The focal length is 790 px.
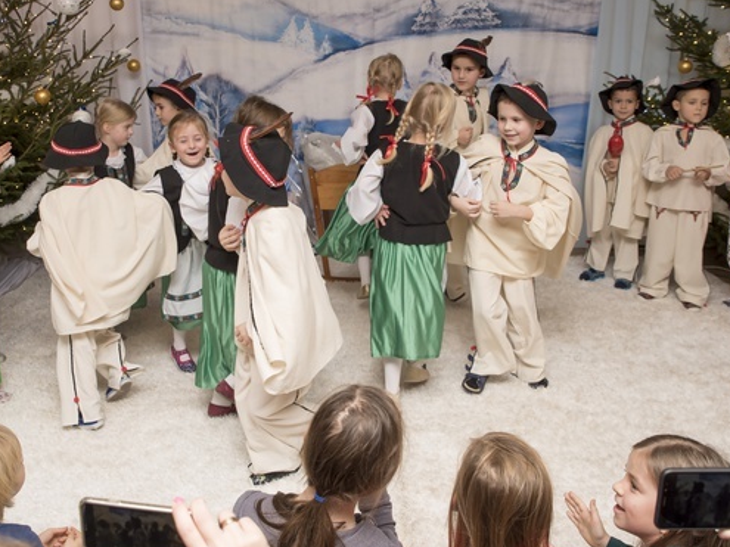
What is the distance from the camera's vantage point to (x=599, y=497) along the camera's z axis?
3.21m

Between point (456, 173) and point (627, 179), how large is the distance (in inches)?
83.1

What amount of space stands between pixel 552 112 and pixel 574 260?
1214mm

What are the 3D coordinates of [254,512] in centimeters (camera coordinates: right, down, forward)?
(-27, 57, 190)

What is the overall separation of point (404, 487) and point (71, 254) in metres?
1.71

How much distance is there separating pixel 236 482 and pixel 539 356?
1688 millimetres

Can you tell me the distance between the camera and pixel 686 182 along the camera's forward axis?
5.04m

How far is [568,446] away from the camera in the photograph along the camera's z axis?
11.7ft

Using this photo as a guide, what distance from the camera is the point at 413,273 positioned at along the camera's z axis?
12.1ft

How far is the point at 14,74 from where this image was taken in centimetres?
482

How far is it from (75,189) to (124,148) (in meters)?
1.28

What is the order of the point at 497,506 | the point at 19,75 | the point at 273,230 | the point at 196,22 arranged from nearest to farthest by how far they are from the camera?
the point at 497,506, the point at 273,230, the point at 19,75, the point at 196,22

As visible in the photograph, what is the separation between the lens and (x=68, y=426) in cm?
355

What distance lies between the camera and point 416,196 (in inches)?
142

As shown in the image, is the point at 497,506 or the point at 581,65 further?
the point at 581,65

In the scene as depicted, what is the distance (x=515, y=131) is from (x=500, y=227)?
46 cm

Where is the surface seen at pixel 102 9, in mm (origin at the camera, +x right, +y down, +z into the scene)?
(-1979, -1992, 5807)

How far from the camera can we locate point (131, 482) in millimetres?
3200

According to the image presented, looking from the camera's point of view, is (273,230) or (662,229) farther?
(662,229)

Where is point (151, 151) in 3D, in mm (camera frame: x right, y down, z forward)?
(-1718, -983, 6249)

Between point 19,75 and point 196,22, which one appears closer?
point 19,75

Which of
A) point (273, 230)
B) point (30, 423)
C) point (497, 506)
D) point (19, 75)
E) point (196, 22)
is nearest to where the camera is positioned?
point (497, 506)

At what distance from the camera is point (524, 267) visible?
3.92 m
